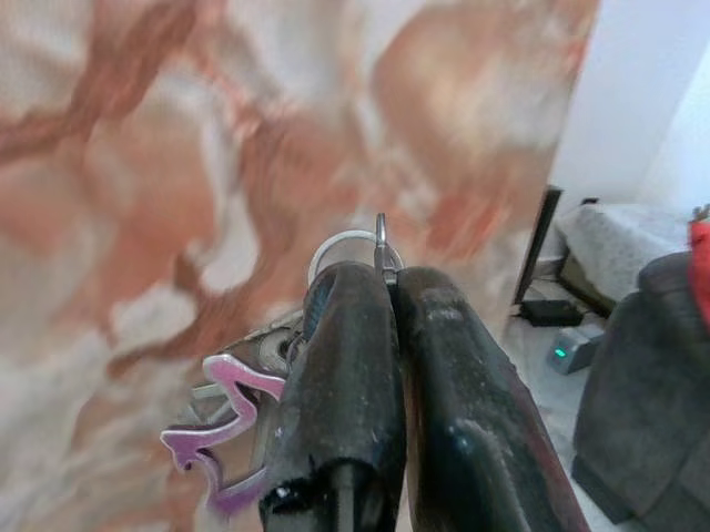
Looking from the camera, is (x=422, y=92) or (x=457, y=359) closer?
(x=457, y=359)

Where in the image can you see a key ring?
(350, 247)

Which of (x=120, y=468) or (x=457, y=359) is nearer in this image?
(x=457, y=359)

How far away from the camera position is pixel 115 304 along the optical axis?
0.507ft

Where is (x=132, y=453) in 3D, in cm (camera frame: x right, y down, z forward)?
(-9.2, 8.0, 18.3)

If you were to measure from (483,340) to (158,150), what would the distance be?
0.119m

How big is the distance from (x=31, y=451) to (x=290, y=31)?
0.178m

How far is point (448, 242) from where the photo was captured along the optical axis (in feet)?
0.666

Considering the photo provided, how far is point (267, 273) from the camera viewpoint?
17.4cm

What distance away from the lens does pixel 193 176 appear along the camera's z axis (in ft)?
0.485

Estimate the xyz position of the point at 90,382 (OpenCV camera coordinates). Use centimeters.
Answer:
(-9.7, 4.5, 16.3)

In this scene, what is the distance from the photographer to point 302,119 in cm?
15.5

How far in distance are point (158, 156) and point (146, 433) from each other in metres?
0.114

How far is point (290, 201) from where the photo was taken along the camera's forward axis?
166 mm

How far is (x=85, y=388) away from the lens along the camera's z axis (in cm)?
16.3

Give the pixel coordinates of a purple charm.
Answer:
[222,432]

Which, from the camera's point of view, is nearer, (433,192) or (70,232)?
(70,232)

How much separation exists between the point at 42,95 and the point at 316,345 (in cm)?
11.4

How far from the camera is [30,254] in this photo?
0.449ft
